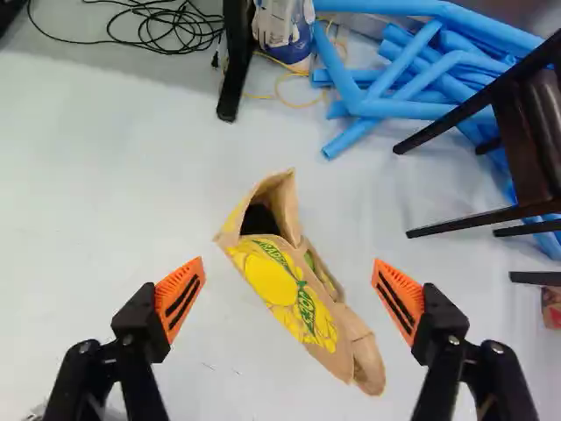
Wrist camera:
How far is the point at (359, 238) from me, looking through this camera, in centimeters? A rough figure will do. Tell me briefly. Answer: 78 cm.
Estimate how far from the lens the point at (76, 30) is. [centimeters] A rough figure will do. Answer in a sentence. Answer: Its depth is about 72 cm.
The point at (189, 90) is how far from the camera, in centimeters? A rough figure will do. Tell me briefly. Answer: Roughly 76 cm.
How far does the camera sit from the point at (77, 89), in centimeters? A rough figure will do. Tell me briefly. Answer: Maybe 69 cm.
